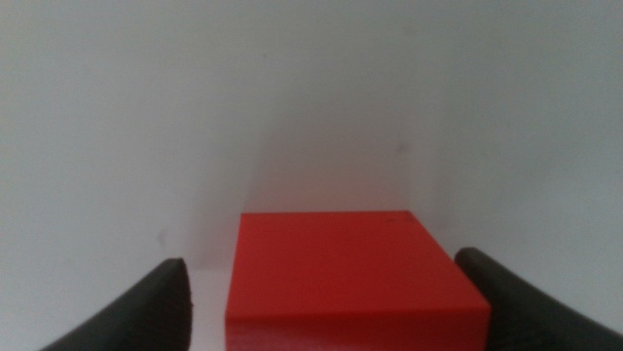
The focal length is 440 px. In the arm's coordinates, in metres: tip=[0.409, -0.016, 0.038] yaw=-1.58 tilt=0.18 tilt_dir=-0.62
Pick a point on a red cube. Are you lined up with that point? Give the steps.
Red cube: pixel (352, 278)
Where the gripper would land: (320, 251)
Error right in the picture ≈ 0.003 m
Error up in the picture ≈ 0.011 m (measured parallel to the ground, though from here the point appears below the landing spot)
Picture right, in the arm's axes = (cos(yaw), sin(yaw)) = (cos(-1.58), sin(-1.58)) = (-0.009, -1.000)
Picture up, in the arm's axes = (-sin(yaw), cos(yaw)) = (1.000, -0.009)
Move = error right × picture right + error up × picture up = 0.003 × (-0.009, -1.000) + 0.011 × (1.000, -0.009) = (0.011, -0.003) m
New position = tip + move = (0.409, -0.016) + (0.011, -0.003) = (0.420, -0.019) m
Distance to move = √(0.011² + (-0.003)²) = 0.011 m
Lined up (within 0.02 m)? 0.011 < 0.02, so yes
